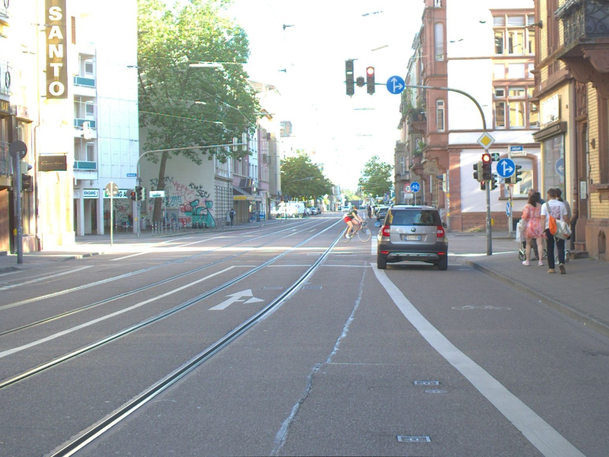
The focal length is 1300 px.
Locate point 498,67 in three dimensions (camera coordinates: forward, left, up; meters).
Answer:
(72.55, -10.82, 8.89)

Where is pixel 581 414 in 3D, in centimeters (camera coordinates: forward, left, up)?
(1016, -216, -144)

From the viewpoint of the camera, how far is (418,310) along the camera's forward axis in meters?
19.5

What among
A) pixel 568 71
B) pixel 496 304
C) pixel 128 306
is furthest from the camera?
pixel 568 71

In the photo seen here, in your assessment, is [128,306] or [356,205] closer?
[128,306]

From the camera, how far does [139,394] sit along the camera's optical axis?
38.4ft

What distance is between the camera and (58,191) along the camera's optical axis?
5296cm

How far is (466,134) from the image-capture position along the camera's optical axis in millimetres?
72664

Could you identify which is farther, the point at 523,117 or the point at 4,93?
the point at 523,117

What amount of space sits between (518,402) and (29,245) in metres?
37.4

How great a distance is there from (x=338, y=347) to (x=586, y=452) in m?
6.53

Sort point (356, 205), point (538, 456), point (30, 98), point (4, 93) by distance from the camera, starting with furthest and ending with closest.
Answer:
point (356, 205)
point (30, 98)
point (4, 93)
point (538, 456)

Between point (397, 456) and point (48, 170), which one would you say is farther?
point (48, 170)

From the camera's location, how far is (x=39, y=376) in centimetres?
1323

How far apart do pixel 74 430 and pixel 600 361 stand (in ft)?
19.4

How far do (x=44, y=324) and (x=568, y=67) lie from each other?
1986 cm

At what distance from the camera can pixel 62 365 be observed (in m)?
14.2

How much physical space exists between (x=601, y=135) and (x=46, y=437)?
23.7 m

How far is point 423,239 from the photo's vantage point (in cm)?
3252

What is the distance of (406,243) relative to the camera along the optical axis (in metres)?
32.5

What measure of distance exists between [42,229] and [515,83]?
107 ft

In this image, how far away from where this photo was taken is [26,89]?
46.8 m

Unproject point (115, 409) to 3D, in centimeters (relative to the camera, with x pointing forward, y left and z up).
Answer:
(1092, 157, -150)
